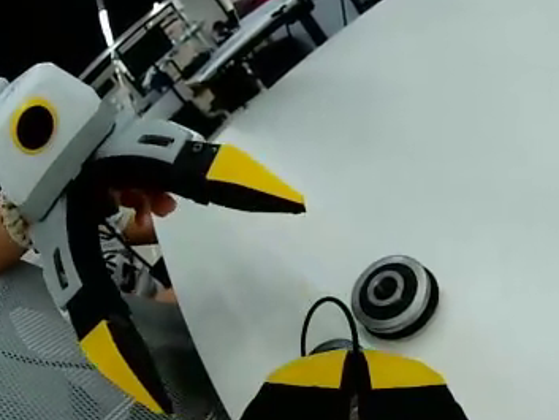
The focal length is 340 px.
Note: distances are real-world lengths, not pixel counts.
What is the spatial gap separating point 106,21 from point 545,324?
16.756ft

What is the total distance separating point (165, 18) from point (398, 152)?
551.4 centimetres

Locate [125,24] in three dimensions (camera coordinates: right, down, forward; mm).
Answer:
(-2613, -2780, 4357)

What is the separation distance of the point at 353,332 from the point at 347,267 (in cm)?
4.9

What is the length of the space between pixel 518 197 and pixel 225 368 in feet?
0.714

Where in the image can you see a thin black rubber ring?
(306,327)

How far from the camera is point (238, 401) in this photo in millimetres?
190

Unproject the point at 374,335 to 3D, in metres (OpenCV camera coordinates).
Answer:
(0.046, 0.065, 0.158)

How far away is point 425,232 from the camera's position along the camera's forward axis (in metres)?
0.184

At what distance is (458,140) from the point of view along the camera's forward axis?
213 millimetres

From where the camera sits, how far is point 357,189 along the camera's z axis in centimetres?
24.9

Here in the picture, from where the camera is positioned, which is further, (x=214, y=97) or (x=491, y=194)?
(x=214, y=97)

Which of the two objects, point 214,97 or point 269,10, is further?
point 214,97

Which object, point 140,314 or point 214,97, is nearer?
point 140,314

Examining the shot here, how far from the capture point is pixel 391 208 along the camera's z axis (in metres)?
0.214

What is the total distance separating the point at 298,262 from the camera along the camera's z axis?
24.0cm

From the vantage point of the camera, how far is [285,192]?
14.7 cm

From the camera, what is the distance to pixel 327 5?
5.545 ft
